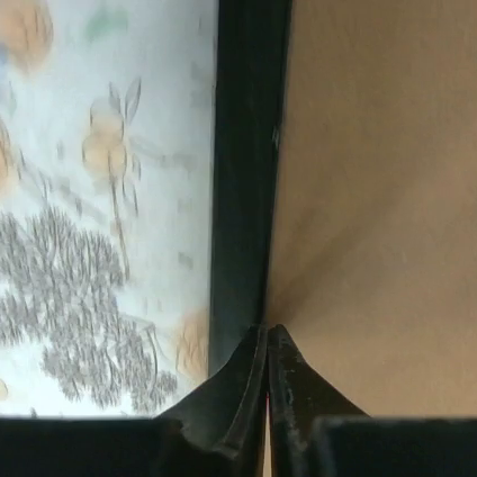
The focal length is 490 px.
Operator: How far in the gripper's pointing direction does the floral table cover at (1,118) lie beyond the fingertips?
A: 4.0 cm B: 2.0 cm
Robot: A
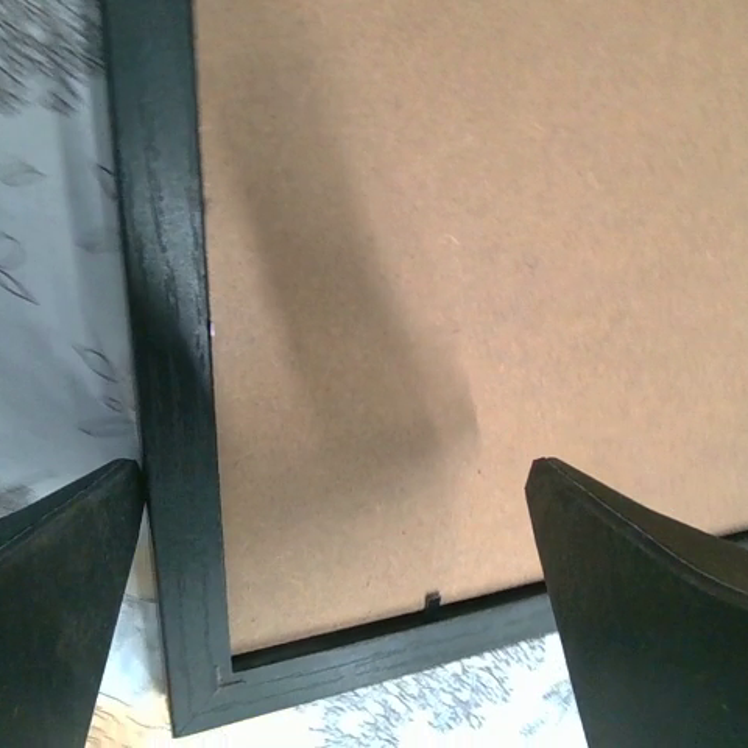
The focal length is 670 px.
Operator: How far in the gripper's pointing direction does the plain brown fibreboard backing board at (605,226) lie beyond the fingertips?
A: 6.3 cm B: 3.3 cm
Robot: A
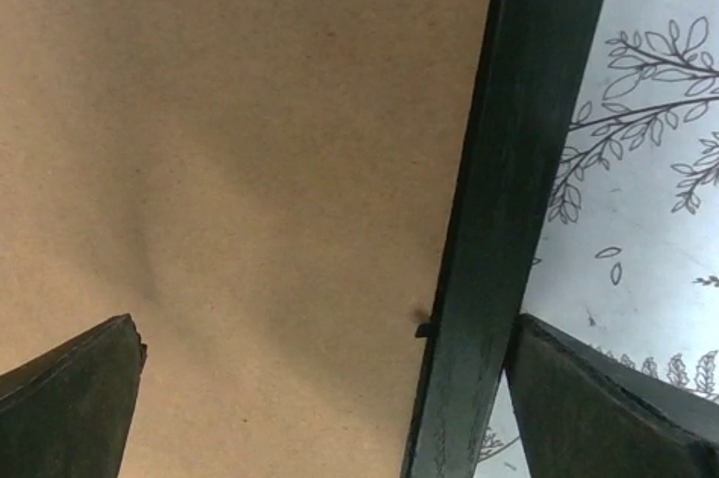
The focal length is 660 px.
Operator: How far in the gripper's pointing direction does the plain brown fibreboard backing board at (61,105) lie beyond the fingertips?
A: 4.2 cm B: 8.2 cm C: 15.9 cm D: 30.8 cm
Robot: A
